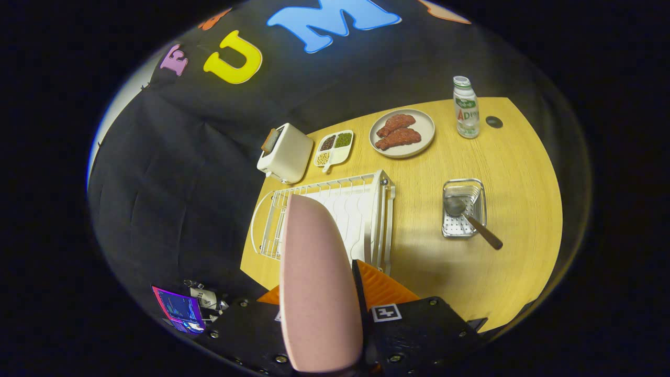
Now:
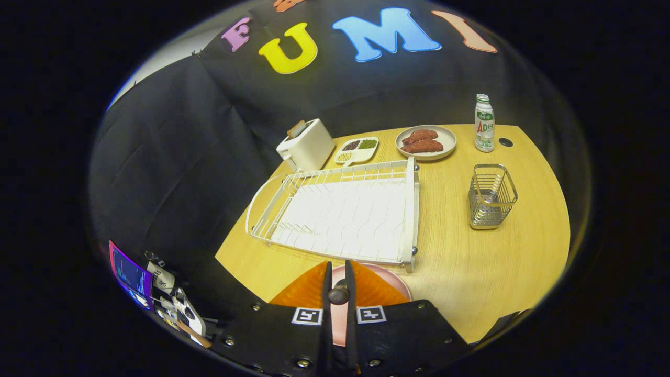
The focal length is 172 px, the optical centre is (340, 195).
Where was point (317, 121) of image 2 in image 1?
[287, 126]
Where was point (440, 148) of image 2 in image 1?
[418, 139]
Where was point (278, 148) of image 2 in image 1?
[259, 166]
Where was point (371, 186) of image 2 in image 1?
[350, 195]
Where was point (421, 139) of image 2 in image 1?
[397, 128]
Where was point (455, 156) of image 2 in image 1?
[434, 148]
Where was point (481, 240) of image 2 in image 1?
[453, 250]
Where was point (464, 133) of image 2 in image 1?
[445, 112]
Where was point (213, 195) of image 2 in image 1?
[219, 209]
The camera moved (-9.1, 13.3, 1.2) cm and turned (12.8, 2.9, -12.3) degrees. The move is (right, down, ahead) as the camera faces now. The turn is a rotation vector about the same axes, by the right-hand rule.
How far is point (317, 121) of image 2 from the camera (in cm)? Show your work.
Same point in image 1: (287, 126)
Lens distortion: too large to triangulate
Depth ≈ 61.4 cm
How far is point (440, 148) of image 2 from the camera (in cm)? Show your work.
Same point in image 1: (418, 139)
Lens distortion: too large to triangulate
Depth ≈ 43.9 cm
